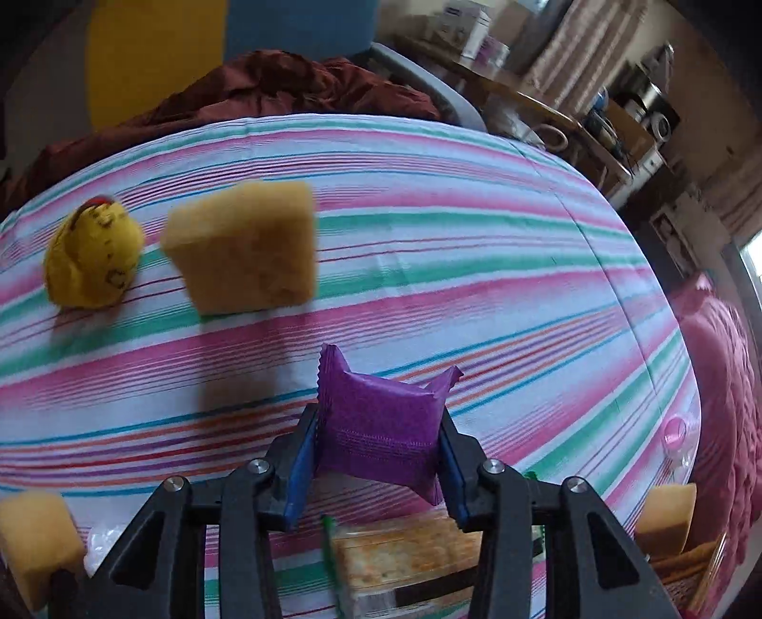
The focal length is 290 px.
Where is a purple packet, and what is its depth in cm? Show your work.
Location: (376, 426)
Edges: (318, 413), (438, 434)
Size in the image = sqrt((438 - 318)^2 + (434 - 413)^2) = 122 px
Actual size: about 4.1 cm
Distance from the camera = focal length * actual size / size in the image = 290 * 4.1 / 122 = 9.7 cm
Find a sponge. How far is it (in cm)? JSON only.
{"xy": [242, 245], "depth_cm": 8.8}
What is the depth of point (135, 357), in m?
0.113
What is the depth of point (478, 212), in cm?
21.8
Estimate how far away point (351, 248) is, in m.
0.171
